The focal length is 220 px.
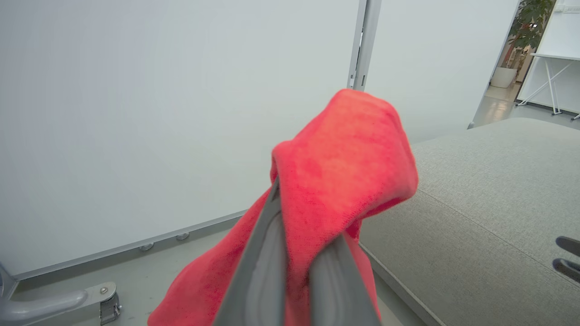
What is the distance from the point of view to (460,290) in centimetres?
37.5

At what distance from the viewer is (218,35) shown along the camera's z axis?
1.582ft

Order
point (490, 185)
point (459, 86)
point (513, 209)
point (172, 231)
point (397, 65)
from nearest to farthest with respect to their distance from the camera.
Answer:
point (513, 209), point (490, 185), point (172, 231), point (397, 65), point (459, 86)

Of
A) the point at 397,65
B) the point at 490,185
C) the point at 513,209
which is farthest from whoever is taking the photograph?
the point at 397,65

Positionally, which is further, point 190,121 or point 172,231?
point 172,231

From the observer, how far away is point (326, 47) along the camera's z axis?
633 millimetres

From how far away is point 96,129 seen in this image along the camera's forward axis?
0.444m

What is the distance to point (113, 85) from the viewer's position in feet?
1.403

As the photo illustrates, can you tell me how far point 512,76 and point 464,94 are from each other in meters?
3.706

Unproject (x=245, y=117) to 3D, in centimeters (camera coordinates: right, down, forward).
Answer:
(-12.1, -10.5, 59.7)

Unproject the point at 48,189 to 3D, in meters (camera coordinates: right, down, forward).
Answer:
(-0.514, 0.073, 0.442)

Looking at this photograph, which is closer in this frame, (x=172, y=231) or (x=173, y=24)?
(x=173, y=24)

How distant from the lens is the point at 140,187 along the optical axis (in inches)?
21.18

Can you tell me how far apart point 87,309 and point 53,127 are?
0.432 metres

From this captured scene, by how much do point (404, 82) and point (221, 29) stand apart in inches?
27.43

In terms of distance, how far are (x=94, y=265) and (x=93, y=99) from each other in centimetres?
49.1

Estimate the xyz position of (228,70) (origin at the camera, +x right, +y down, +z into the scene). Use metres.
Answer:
(-0.148, -0.203, 0.525)

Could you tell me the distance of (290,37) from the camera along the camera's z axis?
56.6 centimetres

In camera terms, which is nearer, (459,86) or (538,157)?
(538,157)

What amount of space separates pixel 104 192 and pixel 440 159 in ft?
2.606

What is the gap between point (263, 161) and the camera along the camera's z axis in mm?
688

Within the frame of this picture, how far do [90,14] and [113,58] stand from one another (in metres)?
0.076

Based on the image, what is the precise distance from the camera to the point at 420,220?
43.3cm
